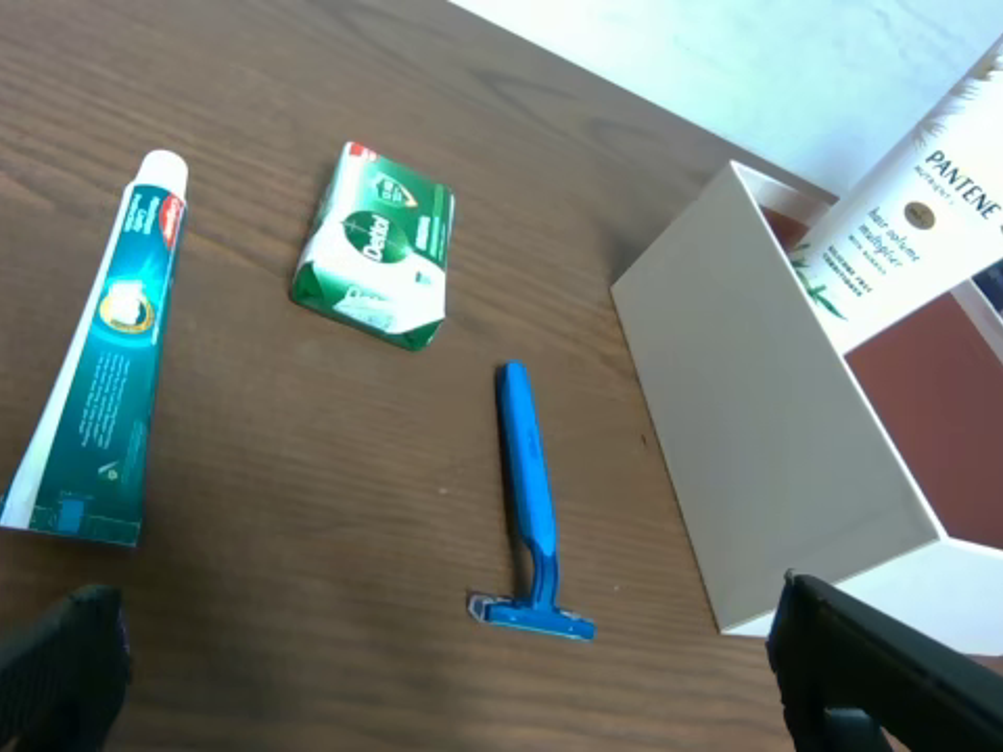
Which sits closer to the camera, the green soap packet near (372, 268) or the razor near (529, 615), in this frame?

The razor.

